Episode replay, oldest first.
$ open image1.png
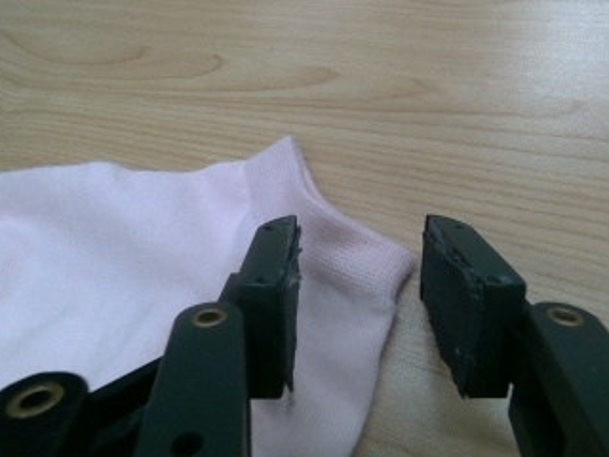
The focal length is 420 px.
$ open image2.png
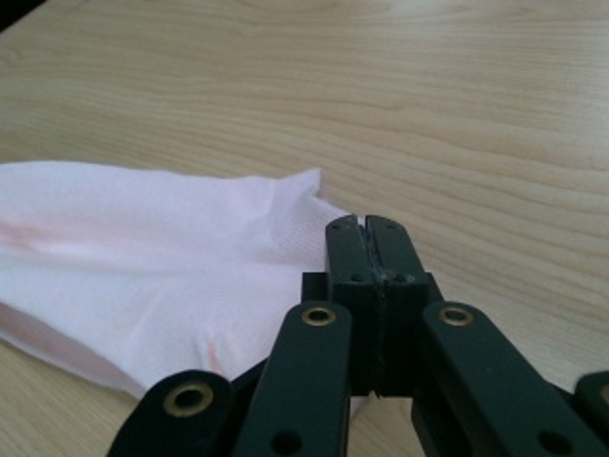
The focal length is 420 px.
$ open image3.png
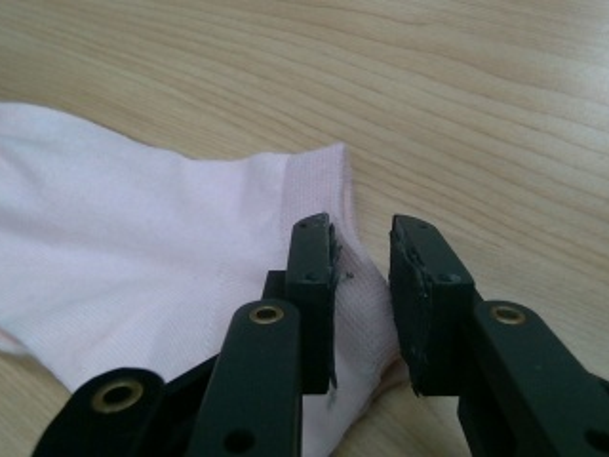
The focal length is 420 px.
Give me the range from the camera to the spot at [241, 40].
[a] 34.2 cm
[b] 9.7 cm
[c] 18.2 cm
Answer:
c
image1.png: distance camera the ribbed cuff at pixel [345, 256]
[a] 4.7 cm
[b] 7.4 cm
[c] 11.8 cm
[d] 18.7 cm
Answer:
c
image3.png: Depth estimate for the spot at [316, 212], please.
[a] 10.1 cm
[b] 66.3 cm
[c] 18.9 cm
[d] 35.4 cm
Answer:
a
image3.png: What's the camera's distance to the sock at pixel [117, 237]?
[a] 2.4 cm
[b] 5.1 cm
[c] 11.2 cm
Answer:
c
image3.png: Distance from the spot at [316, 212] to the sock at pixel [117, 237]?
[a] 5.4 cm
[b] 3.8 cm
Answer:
a
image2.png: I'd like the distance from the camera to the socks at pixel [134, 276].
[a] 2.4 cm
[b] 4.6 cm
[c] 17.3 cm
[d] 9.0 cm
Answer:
c
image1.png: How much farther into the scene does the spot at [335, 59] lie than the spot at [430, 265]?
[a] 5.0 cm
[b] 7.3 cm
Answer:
b
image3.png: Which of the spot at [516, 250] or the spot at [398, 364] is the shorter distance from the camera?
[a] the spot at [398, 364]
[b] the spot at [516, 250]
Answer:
a
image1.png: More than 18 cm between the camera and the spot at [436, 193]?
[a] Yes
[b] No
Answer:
b
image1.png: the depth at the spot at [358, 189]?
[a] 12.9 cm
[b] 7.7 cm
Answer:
a
